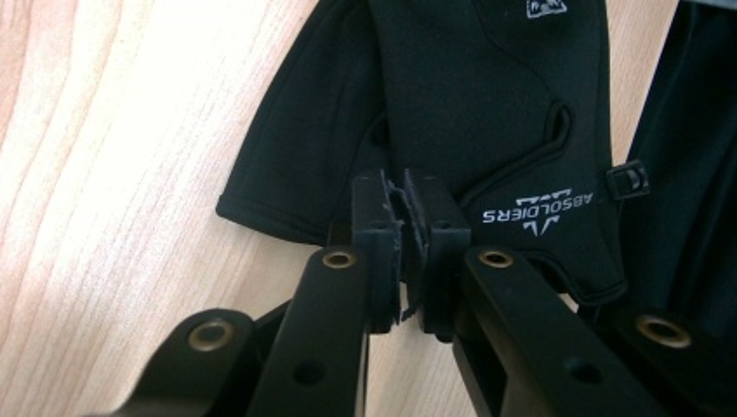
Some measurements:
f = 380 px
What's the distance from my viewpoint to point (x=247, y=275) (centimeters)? 15.0 cm from the camera.
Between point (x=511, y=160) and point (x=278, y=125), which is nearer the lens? Pretty sure it's point (x=511, y=160).
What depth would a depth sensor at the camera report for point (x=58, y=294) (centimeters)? 14.2 cm, roughly.
